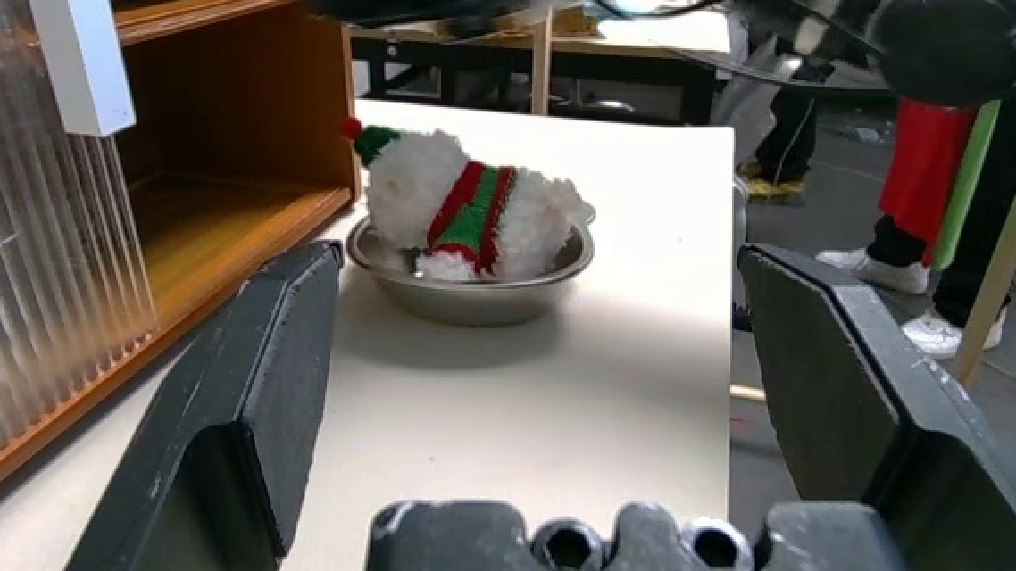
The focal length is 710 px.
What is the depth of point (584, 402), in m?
0.351
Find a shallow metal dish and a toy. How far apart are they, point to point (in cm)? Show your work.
Shallow metal dish: at (466, 304), depth ≈ 38.6 cm
Toy: at (493, 223), depth ≈ 39.9 cm
Gap in the image plane ≈ 4.6 cm
Depth gap = 39.9 − 38.6 = 1.3 cm
Distance = √(gap in the image plane² + depth gap²) = √(4.6² + 1.3²) = 4.8 cm
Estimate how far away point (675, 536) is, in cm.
6.1
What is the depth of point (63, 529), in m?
0.276
